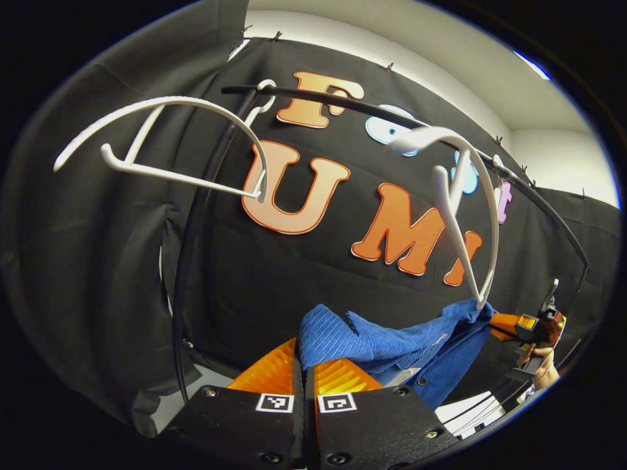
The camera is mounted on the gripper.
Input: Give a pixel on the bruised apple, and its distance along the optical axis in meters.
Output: Not in the image
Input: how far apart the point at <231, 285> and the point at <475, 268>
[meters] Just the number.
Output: 1.086
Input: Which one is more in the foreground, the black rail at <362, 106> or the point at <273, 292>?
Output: black rail at <362, 106>
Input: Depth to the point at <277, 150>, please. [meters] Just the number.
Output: 0.576
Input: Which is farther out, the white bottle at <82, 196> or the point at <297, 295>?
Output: Not visible
